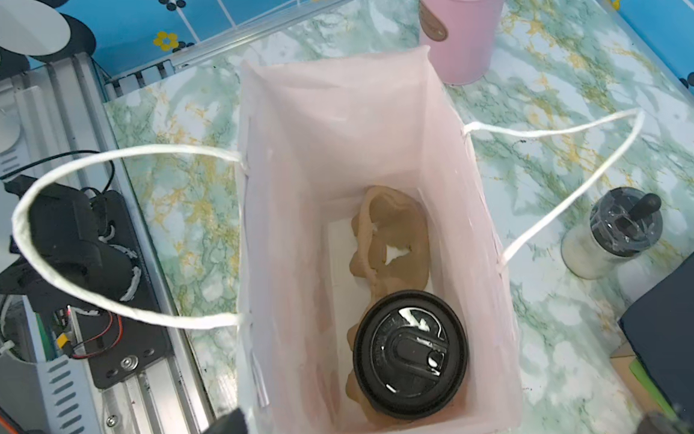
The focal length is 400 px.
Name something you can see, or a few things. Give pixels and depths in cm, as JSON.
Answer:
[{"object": "brown cup tray", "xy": [392, 235], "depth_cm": 46.7}, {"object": "open paper bag", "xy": [329, 136], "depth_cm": 32.3}, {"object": "takeout coffee", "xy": [410, 354], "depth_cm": 30.1}]

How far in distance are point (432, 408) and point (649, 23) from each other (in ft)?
2.051

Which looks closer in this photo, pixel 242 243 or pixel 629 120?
pixel 242 243

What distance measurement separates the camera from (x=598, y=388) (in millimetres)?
388

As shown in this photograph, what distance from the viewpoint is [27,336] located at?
0.504 m

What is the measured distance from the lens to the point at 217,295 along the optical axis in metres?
0.491

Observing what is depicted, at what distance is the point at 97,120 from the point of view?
59.6cm

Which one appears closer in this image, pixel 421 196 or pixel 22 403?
pixel 421 196

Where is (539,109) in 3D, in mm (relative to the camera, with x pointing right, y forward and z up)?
(268, 511, 141)

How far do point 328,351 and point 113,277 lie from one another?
0.226 metres

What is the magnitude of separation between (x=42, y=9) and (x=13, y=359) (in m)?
0.380

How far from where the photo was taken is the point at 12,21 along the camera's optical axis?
58.3 centimetres

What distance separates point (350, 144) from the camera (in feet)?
1.106

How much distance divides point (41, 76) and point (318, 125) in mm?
504

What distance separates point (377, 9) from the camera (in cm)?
60.8

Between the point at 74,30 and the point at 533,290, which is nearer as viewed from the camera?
the point at 533,290

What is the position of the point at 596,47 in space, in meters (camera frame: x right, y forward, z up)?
(0.373, 0.531, 0.241)

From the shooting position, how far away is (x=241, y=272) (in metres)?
0.212
